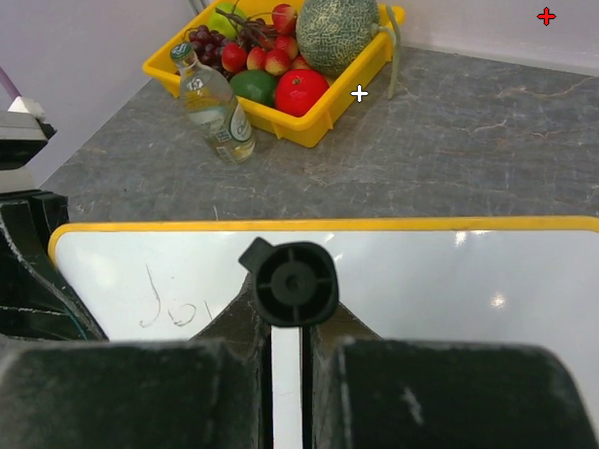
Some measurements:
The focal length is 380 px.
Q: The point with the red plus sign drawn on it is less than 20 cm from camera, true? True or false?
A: False
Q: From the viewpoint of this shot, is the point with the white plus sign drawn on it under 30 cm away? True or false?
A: False
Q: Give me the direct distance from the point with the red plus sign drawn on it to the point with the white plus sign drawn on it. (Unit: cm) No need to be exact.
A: 24 cm
